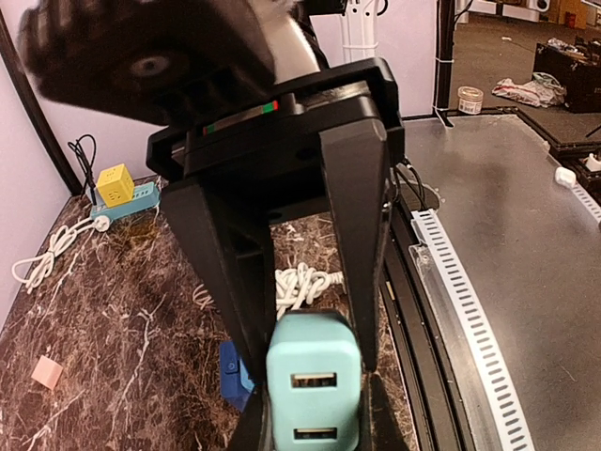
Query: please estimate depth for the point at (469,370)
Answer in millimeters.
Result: 308 mm
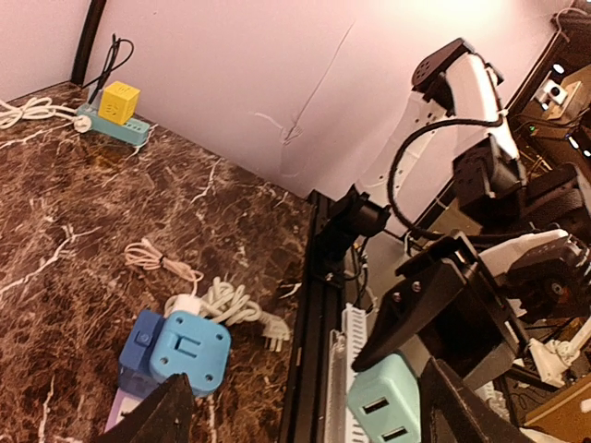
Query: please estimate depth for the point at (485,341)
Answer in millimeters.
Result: 163 mm
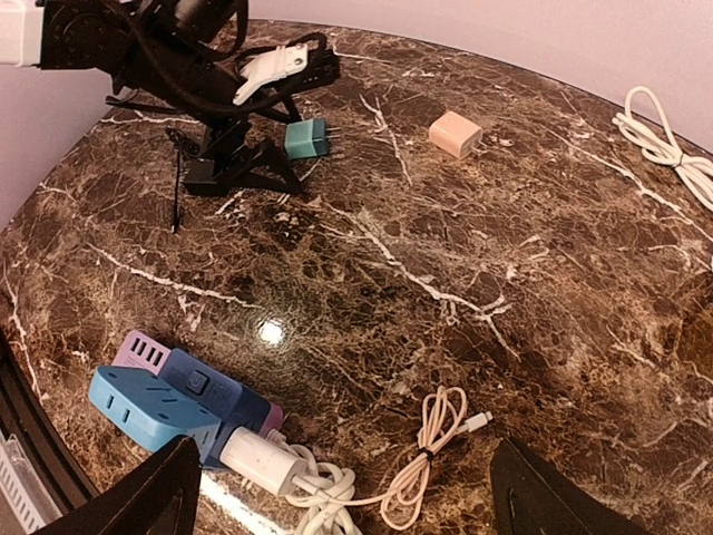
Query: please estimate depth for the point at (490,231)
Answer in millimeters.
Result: 335 mm
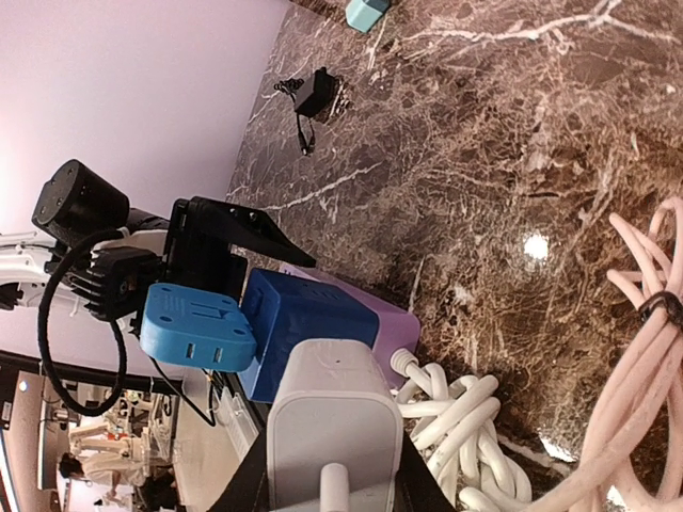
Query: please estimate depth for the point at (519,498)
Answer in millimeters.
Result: 108 mm
